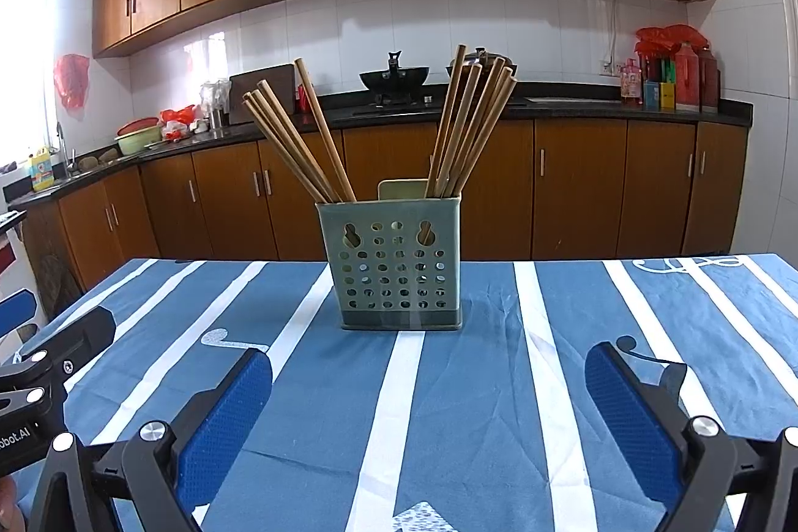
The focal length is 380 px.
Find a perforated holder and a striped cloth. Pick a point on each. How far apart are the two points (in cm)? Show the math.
Perforated holder: at (394, 250), depth ≈ 35.0 cm
Striped cloth: at (438, 485), depth ≈ 21.6 cm
Offset in the image plane ≈ 16.0 cm
Depth offset = 35.0 - 21.6 = 13.4 cm
Distance = √(offset in the image plane² + depth offset²) = √(16.0² + 13.4²) = 20.9 cm
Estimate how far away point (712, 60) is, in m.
1.373
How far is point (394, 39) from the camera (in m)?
1.774
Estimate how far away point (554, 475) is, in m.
0.213
